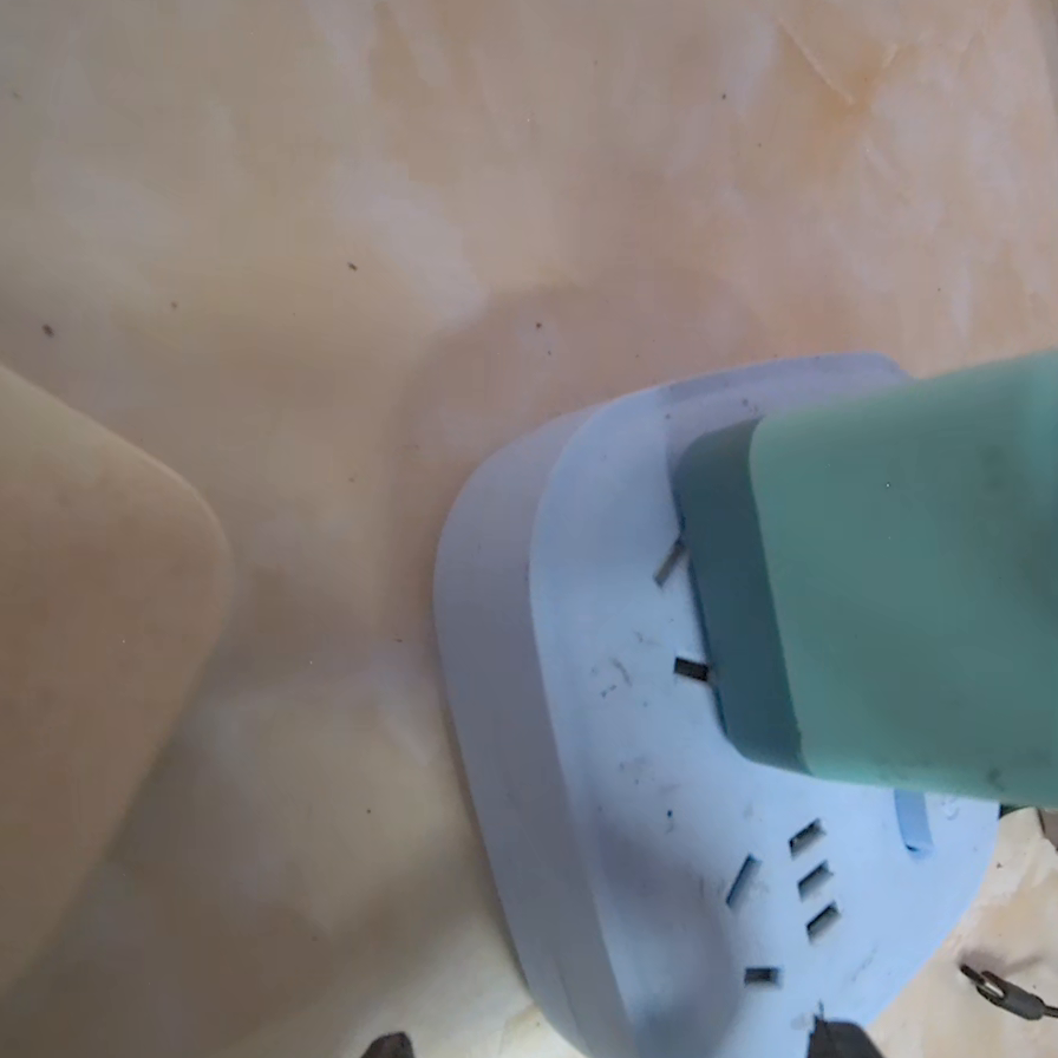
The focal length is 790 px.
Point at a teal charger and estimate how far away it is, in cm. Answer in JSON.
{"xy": [916, 556], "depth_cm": 7.6}
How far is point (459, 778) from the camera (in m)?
0.12
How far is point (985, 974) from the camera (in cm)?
20.6
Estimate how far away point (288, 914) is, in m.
0.10
